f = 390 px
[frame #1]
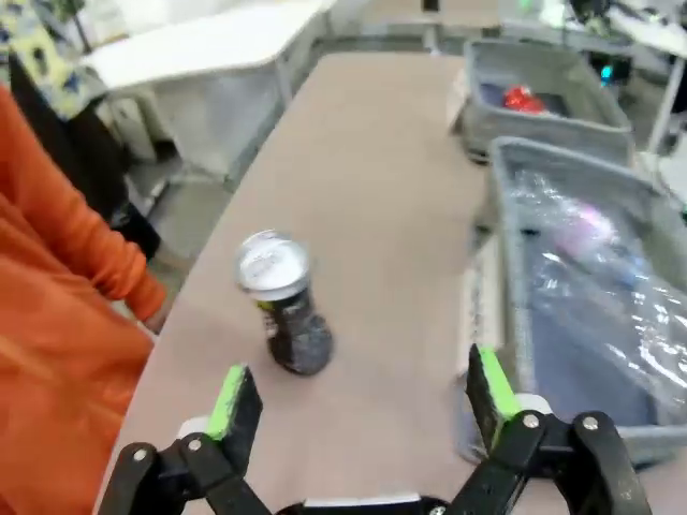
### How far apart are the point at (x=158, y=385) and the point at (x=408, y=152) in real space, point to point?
A string stretched from the point at (x=158, y=385) to the point at (x=408, y=152) would measure 425 mm.

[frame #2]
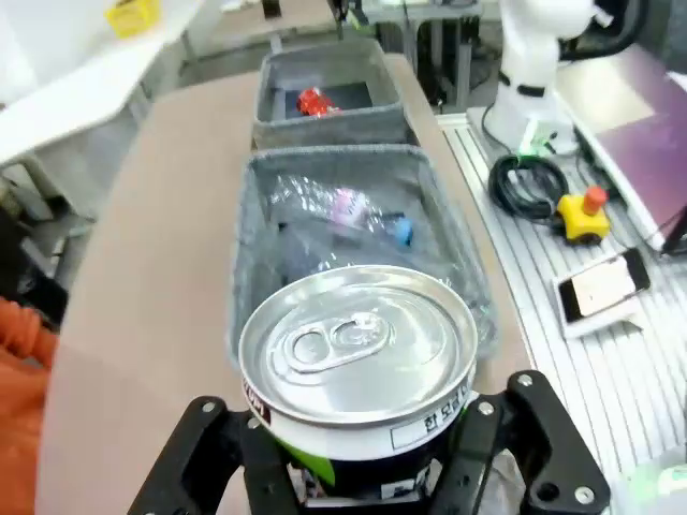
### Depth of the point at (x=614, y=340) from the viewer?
From where the picture was taken, the point at (x=614, y=340) is about 488 mm away.

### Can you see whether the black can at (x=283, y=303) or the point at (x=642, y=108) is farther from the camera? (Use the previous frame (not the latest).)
Of the black can at (x=283, y=303) and the point at (x=642, y=108), the one farther from the camera is the point at (x=642, y=108).

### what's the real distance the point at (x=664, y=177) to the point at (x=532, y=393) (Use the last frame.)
Measured in 3D, the distance from the point at (x=664, y=177) to the point at (x=532, y=393) is 785 mm.

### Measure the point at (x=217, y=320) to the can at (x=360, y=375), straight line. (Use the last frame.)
The segment joining the point at (x=217, y=320) and the can at (x=360, y=375) has a length of 381 mm.

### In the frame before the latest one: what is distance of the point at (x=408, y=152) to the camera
By my estimate, the point at (x=408, y=152) is 520 mm from the camera.

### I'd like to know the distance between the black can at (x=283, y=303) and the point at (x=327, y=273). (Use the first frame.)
The 3D distance between the black can at (x=283, y=303) and the point at (x=327, y=273) comes to 154 mm.

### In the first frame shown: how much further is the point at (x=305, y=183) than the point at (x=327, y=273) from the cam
Compared with the point at (x=327, y=273), the point at (x=305, y=183) is farther from the lens by 98 mm.

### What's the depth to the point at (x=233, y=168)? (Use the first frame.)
The camera sees the point at (x=233, y=168) at a depth of 1974 mm.

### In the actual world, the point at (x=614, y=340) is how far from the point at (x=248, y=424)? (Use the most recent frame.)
Measured point to point, the point at (x=614, y=340) and the point at (x=248, y=424) are 590 mm apart.

